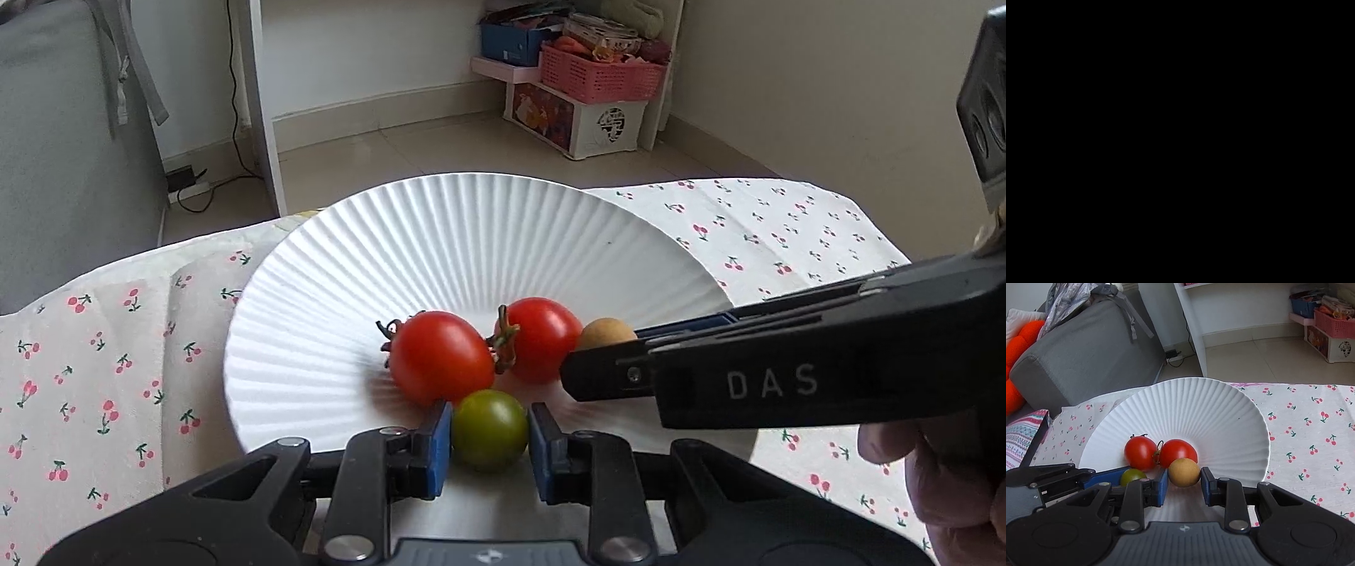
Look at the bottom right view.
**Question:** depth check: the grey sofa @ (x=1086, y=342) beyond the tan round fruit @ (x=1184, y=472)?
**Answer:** Yes.

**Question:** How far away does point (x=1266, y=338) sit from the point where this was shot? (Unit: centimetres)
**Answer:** 102.6 centimetres or so.

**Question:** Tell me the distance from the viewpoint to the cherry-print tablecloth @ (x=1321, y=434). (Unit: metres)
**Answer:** Looks like 0.170 metres.

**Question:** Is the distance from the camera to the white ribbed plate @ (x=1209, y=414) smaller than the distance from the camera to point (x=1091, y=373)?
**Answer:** Yes.

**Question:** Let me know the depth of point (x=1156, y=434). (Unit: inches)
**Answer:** 9.3 inches.

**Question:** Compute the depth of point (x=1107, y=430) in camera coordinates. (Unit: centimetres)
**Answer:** Somewhere near 23.4 centimetres.

